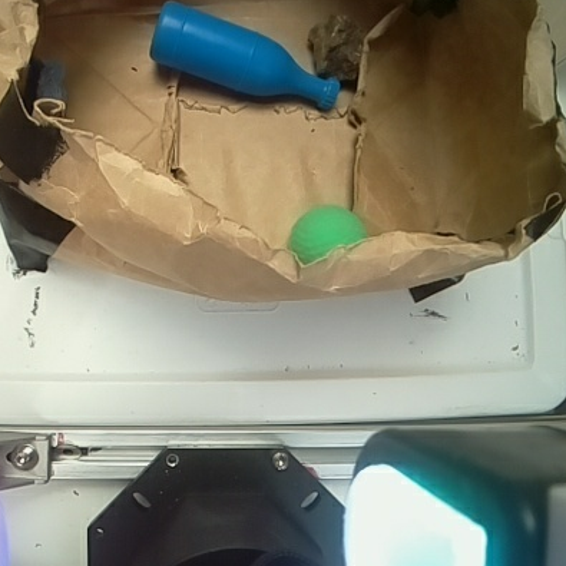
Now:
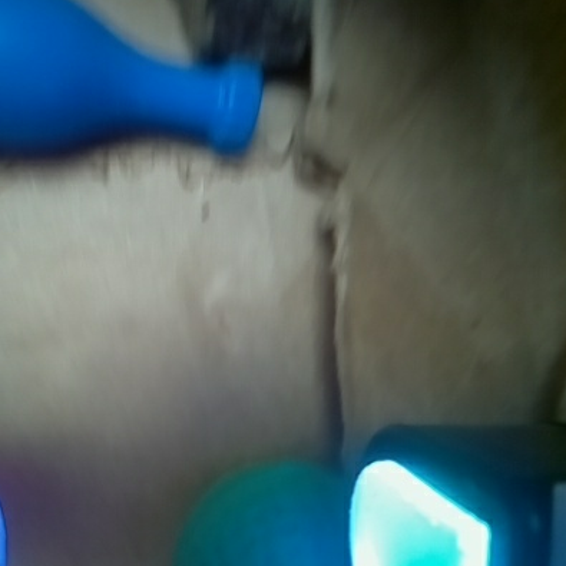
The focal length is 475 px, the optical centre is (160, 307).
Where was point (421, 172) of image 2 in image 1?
[396, 127]
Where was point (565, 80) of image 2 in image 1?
[456, 97]
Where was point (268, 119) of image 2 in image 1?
[340, 100]
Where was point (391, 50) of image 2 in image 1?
[390, 82]
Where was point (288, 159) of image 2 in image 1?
[345, 116]
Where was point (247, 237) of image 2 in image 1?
[327, 141]
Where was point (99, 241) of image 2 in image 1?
[273, 134]
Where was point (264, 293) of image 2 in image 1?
[330, 161]
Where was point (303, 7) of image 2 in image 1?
[357, 61]
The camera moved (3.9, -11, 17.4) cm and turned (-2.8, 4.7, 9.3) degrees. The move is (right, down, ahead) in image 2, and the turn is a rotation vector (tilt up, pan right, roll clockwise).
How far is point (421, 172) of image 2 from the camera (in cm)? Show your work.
In image 1: (396, 127)
Lens distortion: too large to triangulate
Estimated depth: about 10.4 cm
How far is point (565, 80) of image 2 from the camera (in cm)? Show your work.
In image 1: (456, 97)
Lens distortion: too large to triangulate
Estimated depth: about 9.3 cm
